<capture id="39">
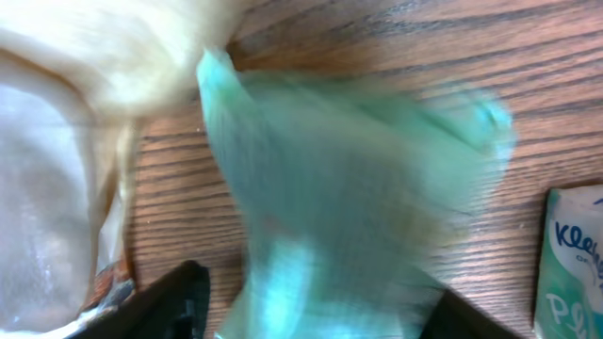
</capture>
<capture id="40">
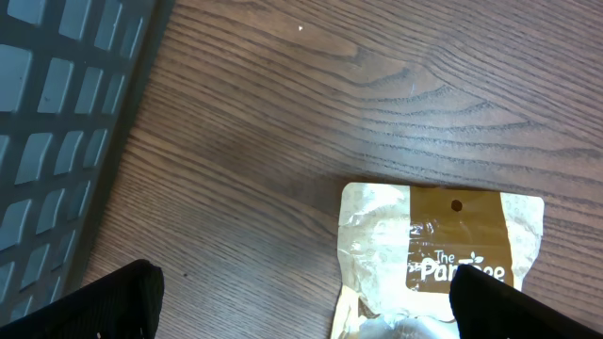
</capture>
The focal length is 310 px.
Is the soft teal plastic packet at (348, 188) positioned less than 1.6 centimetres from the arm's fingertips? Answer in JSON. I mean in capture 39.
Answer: {"value": false}
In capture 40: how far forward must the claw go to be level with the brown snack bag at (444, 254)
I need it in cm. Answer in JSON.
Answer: {"value_cm": 7.7}
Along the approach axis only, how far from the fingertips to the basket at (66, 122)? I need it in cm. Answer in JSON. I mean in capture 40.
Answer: {"value_cm": 8.1}
